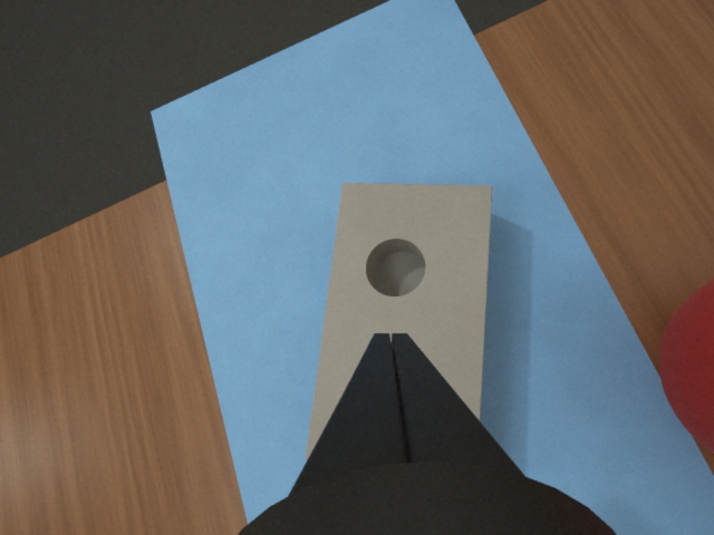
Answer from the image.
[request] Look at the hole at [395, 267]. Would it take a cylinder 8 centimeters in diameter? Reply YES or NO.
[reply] NO
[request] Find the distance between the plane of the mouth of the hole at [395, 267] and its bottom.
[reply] 3 centimeters
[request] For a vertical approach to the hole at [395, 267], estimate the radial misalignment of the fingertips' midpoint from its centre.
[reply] 6 centimeters
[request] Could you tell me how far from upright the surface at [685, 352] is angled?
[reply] 2°
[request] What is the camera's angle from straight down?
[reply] 19°
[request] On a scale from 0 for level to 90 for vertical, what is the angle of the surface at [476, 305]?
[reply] 0°
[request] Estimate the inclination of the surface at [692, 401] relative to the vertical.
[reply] 3°
